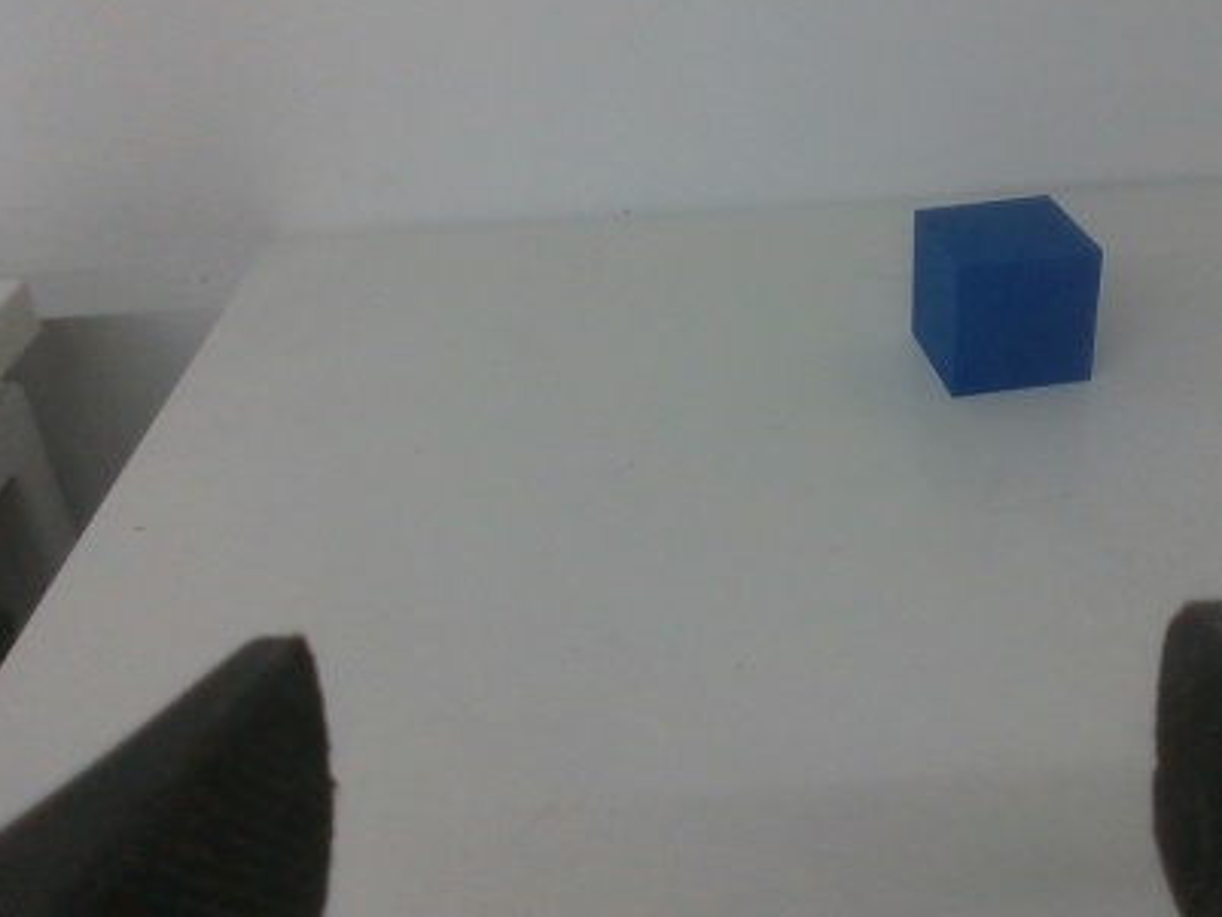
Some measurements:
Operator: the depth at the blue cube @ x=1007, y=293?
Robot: 46.6 centimetres
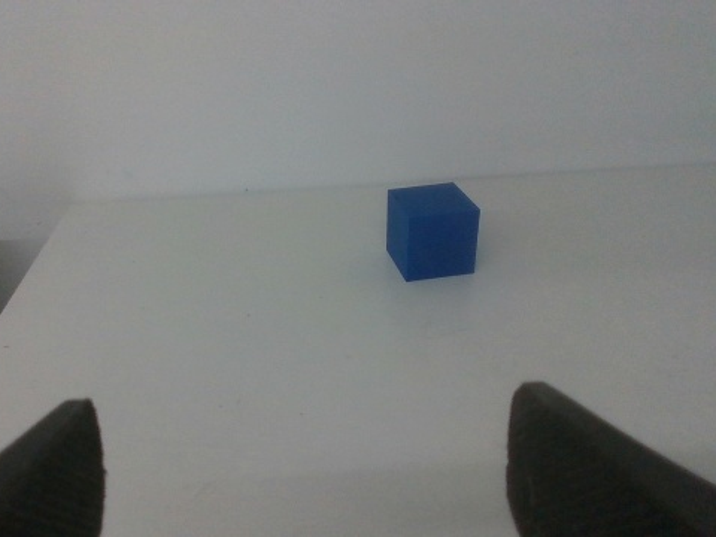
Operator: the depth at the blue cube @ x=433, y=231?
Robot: 46.4 centimetres
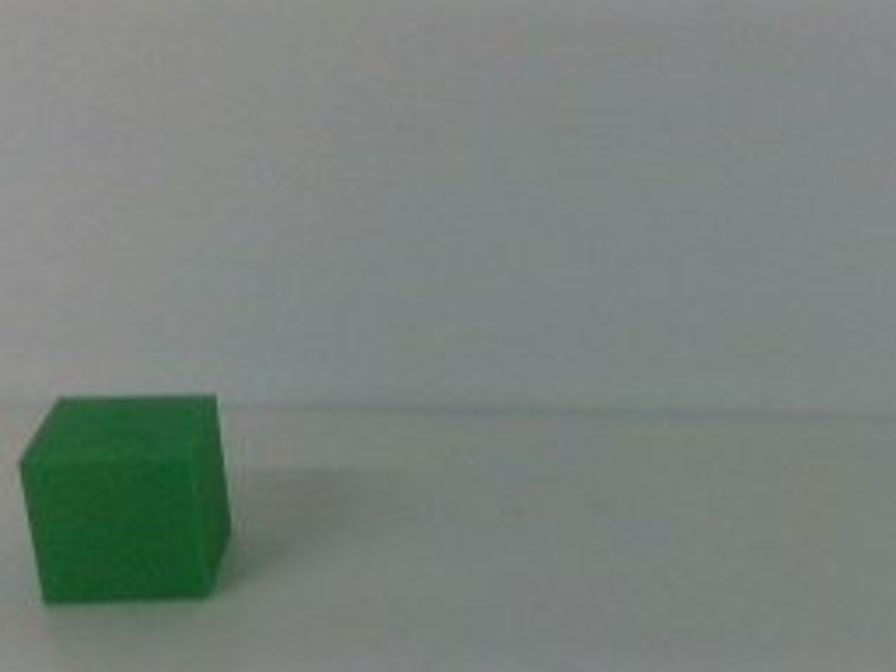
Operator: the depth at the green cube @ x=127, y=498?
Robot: 49.5 centimetres
